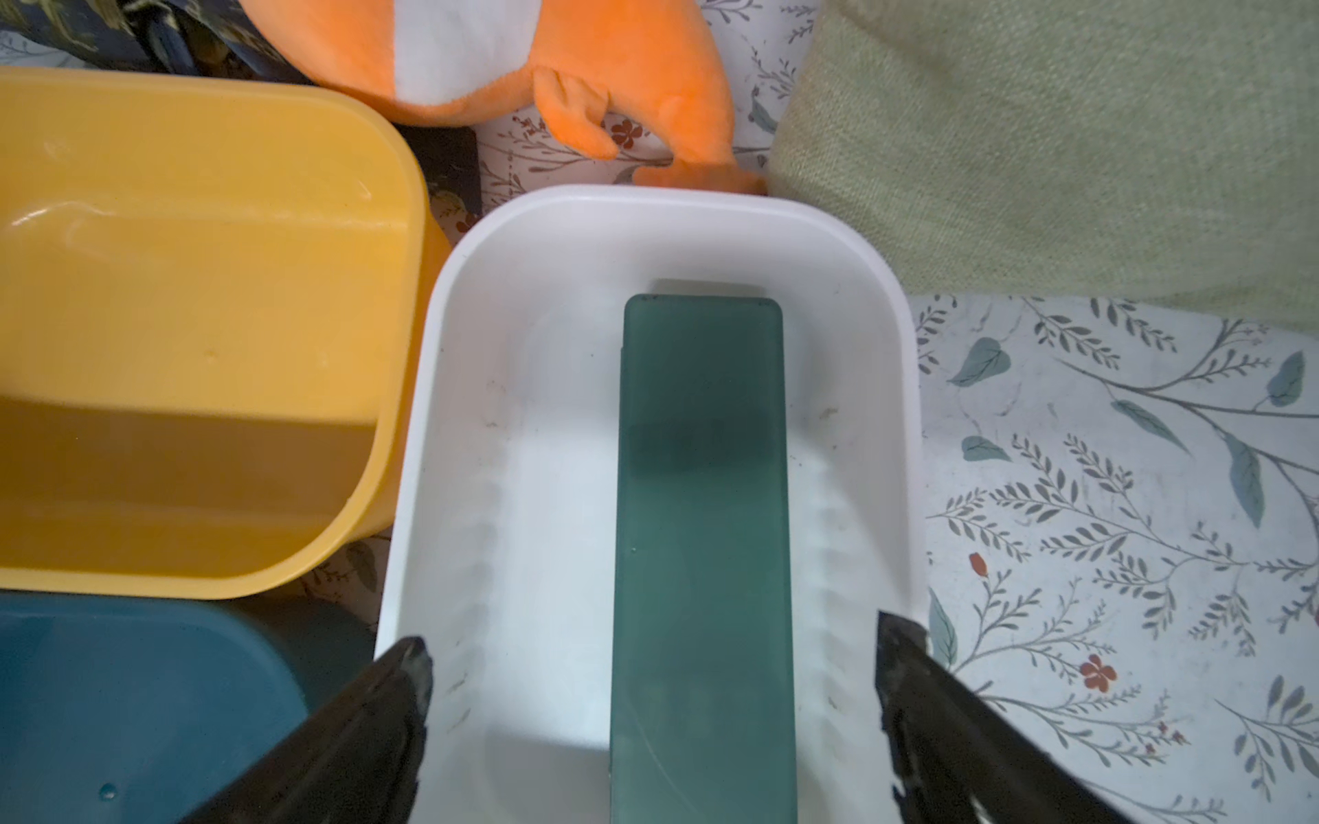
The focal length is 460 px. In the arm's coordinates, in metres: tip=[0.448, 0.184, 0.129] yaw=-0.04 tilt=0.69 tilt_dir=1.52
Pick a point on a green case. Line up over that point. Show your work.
Green case: pixel (703, 733)
Where the gripper would land: (655, 602)
Offset right in the image ≈ 0.017 m
Offset up in the image ≈ -0.039 m
Image right, in the arm's axes = (cos(yaw), sin(yaw)) = (cos(-0.04), sin(-0.04)) = (0.999, -0.040)
Image up, in the arm's axes = (-sin(yaw), cos(yaw)) = (0.040, 0.999)
Move = offset right × image right + offset up × image up = 0.017 × (0.999, -0.040) + (-0.039) × (0.040, 0.999) = (0.015, -0.040) m
Target = tip + move = (0.448, 0.184) + (0.015, -0.040) = (0.463, 0.144) m
Length of the move = √(0.015² + (-0.040)²) = 0.043 m
Lined up to begin with (within 0.02 m)? 0.043 ≥ 0.02, so no
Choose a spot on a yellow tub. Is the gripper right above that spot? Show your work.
Yellow tub: pixel (222, 242)
Where the gripper would land: (655, 602)
Offset right in the image ≈ -0.211 m
Offset up in the image ≈ 0.150 m
Image right, in the arm's axes = (cos(yaw), sin(yaw)) = (cos(-0.04), sin(-0.04)) = (0.999, -0.040)
Image up, in the arm's axes = (-sin(yaw), cos(yaw)) = (0.040, 0.999)
Move = offset right × image right + offset up × image up = -0.211 × (0.999, -0.040) + 0.150 × (0.040, 0.999) = (-0.205, 0.158) m
Target = tip + move = (0.448, 0.184) + (-0.205, 0.158) = (0.243, 0.342) m
Length of the move = √((-0.205)² + 0.158²) = 0.259 m
Lined up (within 0.02 m)? 0.259 ≥ 0.02, so no
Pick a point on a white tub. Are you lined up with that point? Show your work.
White tub: pixel (501, 559)
Where the gripper would land: (655, 602)
Offset right in the image ≈ -0.067 m
Offset up in the image ≈ 0.011 m
Image right, in the arm's axes = (cos(yaw), sin(yaw)) = (cos(-0.04), sin(-0.04)) = (0.999, -0.040)
Image up, in the arm's axes = (-sin(yaw), cos(yaw)) = (0.040, 0.999)
Move = offset right × image right + offset up × image up = -0.067 × (0.999, -0.040) + 0.011 × (0.040, 0.999) = (-0.066, 0.014) m
Target = tip + move = (0.448, 0.184) + (-0.066, 0.014) = (0.382, 0.198) m
Length of the move = √((-0.066)² + 0.014²) = 0.067 m
Lined up (within 0.02 m)? 0.067 ≥ 0.02, so no
